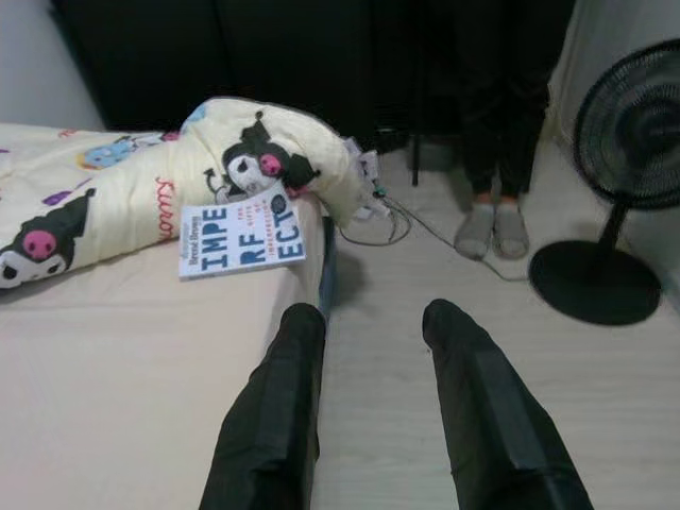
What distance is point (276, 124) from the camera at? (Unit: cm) It's 84.1 centimeters away.
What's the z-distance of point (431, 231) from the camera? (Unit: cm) Roughly 145.2 centimeters from the viewpoint.
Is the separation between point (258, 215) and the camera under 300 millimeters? No.
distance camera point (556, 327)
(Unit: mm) Roughly 1112 millimeters from the viewpoint.
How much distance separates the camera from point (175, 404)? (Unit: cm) The depth is 51.0 centimeters.
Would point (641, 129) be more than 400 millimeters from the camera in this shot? Yes.
